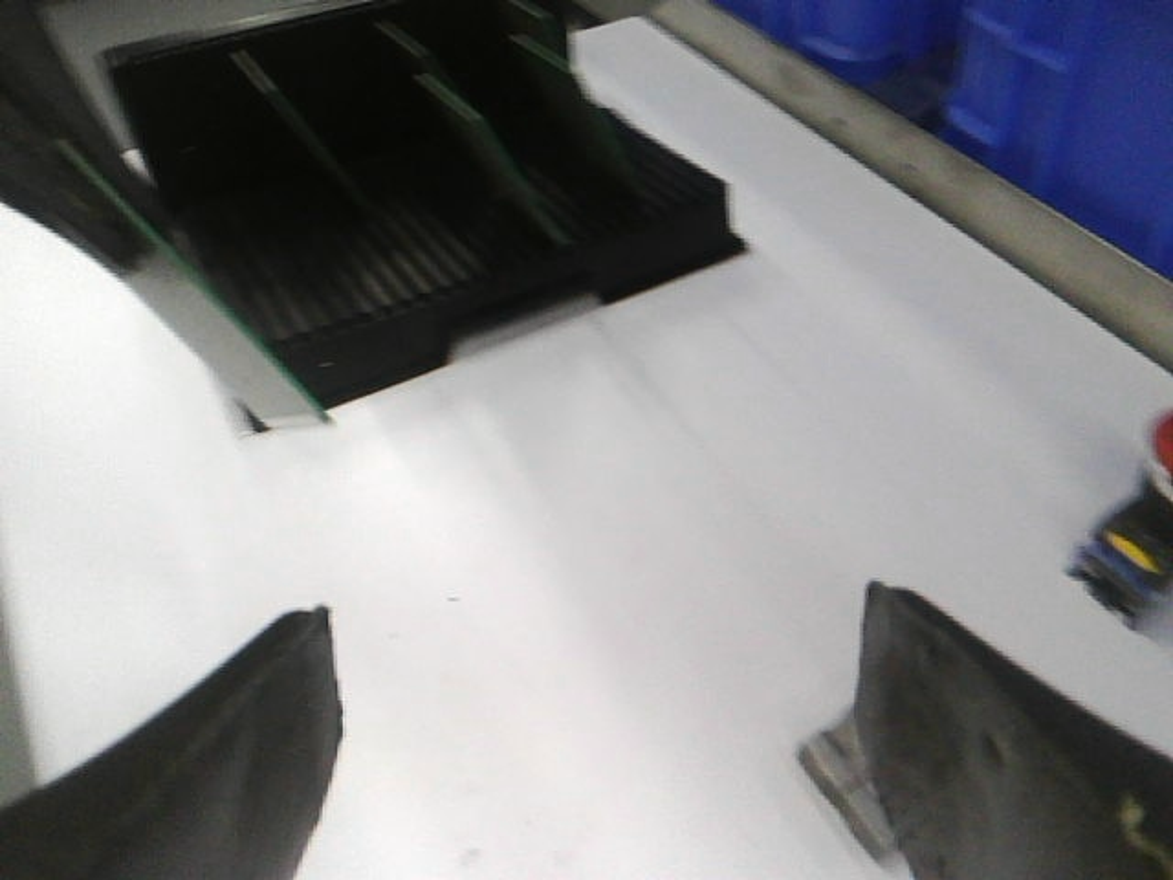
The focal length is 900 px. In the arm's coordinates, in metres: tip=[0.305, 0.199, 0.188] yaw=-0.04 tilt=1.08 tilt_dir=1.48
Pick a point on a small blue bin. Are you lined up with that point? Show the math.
Small blue bin: at (1060, 101)
Going straight down, the gripper lands: below the image
Offset right in the image: about 0.229 m
Offset up in the image: about 0.337 m
Image right, in the arm's axes = (cos(yaw), sin(yaw)) = (cos(-0.04), sin(-0.04)) = (0.999, -0.040)
Image up, in the arm's axes = (-sin(yaw), cos(yaw)) = (0.040, 0.999)
Move = offset right * image right + offset up * image up = 0.229 * (0.999, -0.040) + 0.337 * (0.040, 0.999) = (0.242, 0.328) m
Goal = tip + move = (0.305, 0.199) + (0.242, 0.328) = (0.547, 0.527) m
Length of the move = sqrt(0.242^2 + 0.328^2) = 0.408 m
Lined up (within 0.02 m)? 0.408 >= 0.02, so no
